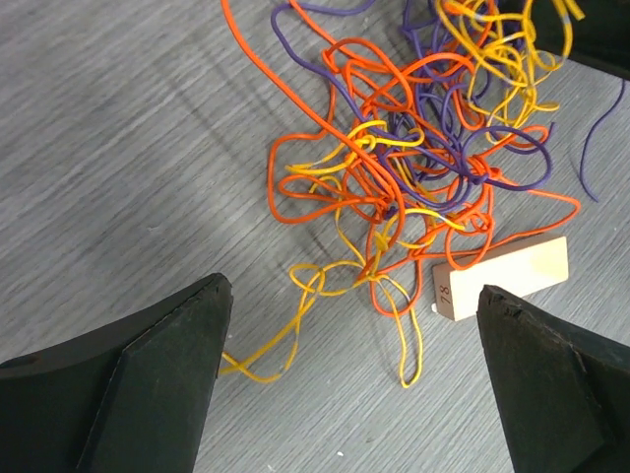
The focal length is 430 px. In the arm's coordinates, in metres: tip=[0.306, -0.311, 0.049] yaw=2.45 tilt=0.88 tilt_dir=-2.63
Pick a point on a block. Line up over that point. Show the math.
Block: pixel (523, 266)
Spot straight below the gripper: (321, 274)
Offset right in the picture ~ 0.101 m
Offset up in the picture ~ -0.001 m
Picture right, in the arm's axes = (cos(yaw), sin(yaw)) = (cos(2.45), sin(2.45)) = (-0.770, 0.638)
Picture up, in the arm's axes = (-sin(yaw), cos(yaw)) = (-0.638, -0.770)
Move = offset right * picture right + offset up * picture up = 0.101 * (-0.770, 0.638) + (-0.001) * (-0.638, -0.770) = (-0.077, 0.065) m
Target = tip + move = (0.306, -0.311) + (-0.077, 0.065) = (0.229, -0.246) m
Length of the move = sqrt((-0.077)**2 + 0.065**2) = 0.101 m
Lined up before moving (within 0.02 m)? 0.101 >= 0.02, so no
